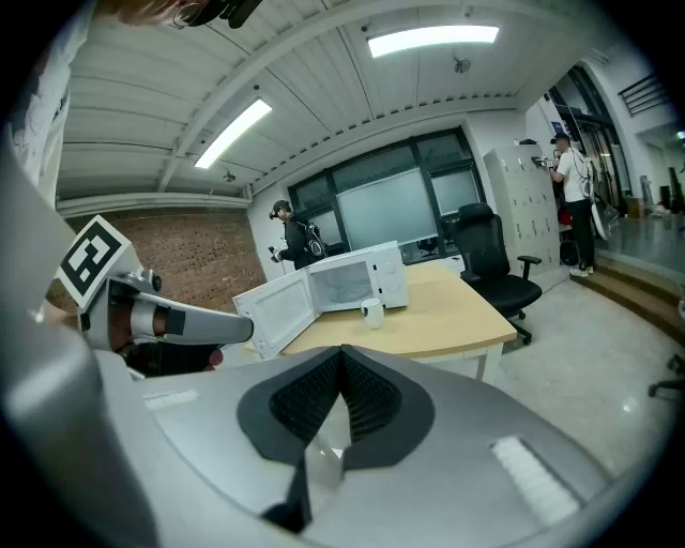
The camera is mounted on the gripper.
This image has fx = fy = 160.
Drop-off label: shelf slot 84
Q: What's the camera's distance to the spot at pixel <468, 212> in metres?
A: ~1.18 m.
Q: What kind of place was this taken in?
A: It looks like an indoor office or workshop space with a brick wall, big windows and a pale floor.
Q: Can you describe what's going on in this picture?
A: A gripper is in the foreground, facing a light wooden table that holds a white microwave with its door open and a white mug. Behind the table are a black office chair, a row of pale lockers and large windows. Two people wearing caps and backpacks stand in the background, one near the windows and one by the lockers.
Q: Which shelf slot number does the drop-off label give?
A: The label gives shelf slot 84.
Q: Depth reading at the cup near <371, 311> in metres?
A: ~0.54 m.
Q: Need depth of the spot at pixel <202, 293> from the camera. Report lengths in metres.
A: ~2.35 m.
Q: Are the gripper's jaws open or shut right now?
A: They look closed.
